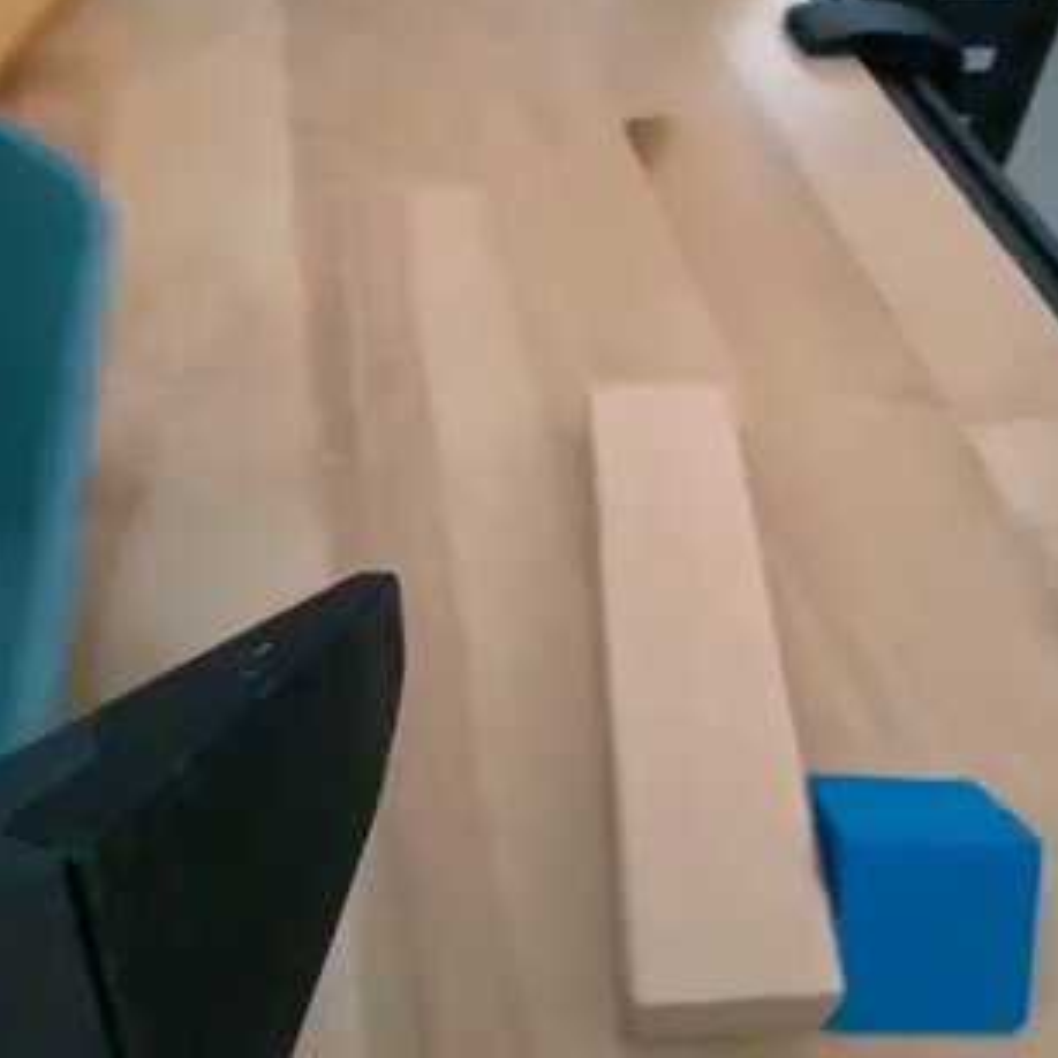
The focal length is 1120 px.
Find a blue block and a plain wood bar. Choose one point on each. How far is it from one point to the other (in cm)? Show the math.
Blue block: pixel (921, 904), depth ≈ 16.0 cm
Plain wood bar: pixel (696, 703), depth ≈ 18.0 cm
Offset in the image plane ≈ 4.0 cm
Depth offset = 18.0 - 16.0 = 2.0 cm
Total distance = √(offset in the image plane² + depth offset²) = √(4.0² + 2.0²) = 4.5 cm
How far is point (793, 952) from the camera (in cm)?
15.4
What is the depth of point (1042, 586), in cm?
22.5
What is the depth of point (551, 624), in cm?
20.3
